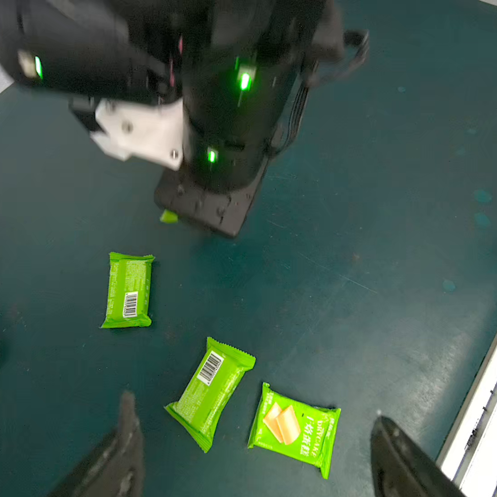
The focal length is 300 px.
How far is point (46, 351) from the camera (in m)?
0.321
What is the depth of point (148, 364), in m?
0.308
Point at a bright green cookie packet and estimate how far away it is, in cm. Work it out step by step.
Pixel: (128, 267)
Edges: (126, 326), (131, 256)
Span in the image = √((131 − 126)² + (326 − 256)²) = 70 px
Physical span ≈ 7.2 cm
Depth = focal length × physical span ÷ span in the image = 300 × 7.2 ÷ 70 = 30.9 cm
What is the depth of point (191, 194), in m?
0.240
